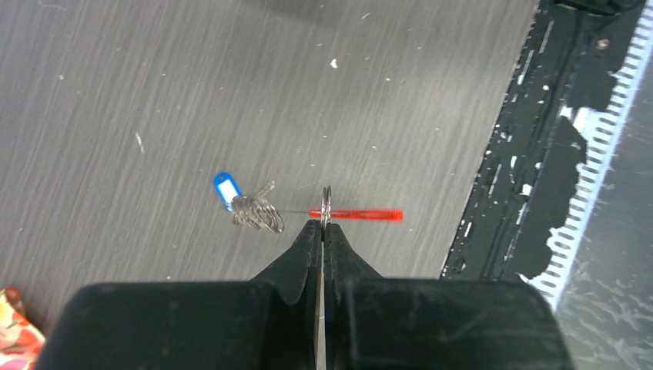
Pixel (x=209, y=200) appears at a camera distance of 379 millimeters.
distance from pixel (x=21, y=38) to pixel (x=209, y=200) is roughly 299 millimeters
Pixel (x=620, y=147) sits 356 millimeters from the camera.
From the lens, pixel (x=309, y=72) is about 376 millimeters away.
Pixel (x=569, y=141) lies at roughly 357 millimeters from the camera.
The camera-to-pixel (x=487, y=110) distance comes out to 365 millimeters.
